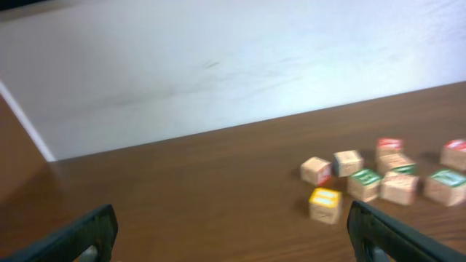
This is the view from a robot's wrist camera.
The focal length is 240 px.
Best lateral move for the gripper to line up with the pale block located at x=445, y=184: right.
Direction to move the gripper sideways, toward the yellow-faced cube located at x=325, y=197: right.
